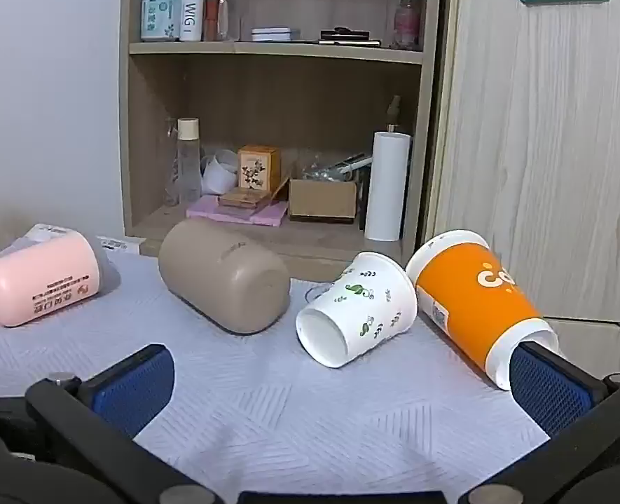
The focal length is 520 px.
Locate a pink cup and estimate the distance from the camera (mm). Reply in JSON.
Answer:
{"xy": [42, 287], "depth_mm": 404}

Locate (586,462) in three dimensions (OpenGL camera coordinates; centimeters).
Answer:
(3.8, -3.0, -6.1)

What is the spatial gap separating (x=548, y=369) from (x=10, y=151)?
4.899 ft

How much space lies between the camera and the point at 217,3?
2.606ft

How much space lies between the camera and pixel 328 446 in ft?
1.032

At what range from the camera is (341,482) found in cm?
28.6

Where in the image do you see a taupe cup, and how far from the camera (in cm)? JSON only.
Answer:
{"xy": [224, 276], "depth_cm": 40.7}

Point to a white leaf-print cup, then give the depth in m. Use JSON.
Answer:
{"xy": [357, 308], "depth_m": 0.385}

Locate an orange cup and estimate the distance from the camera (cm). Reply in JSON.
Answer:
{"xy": [476, 305], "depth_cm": 39.1}

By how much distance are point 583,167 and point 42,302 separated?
0.674 meters

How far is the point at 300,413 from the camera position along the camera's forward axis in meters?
0.343

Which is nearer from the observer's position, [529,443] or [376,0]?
[529,443]

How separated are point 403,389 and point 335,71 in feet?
2.512

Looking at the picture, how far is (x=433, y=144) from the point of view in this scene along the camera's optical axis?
73.1cm

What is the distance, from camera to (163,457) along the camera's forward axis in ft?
0.964

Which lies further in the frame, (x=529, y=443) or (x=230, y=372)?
(x=230, y=372)

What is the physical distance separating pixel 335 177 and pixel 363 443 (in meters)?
0.696

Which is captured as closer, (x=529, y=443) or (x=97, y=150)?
(x=529, y=443)

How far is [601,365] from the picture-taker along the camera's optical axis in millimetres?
769

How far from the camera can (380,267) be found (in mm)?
416

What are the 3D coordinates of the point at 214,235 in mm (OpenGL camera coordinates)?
(-81, 14, -437)
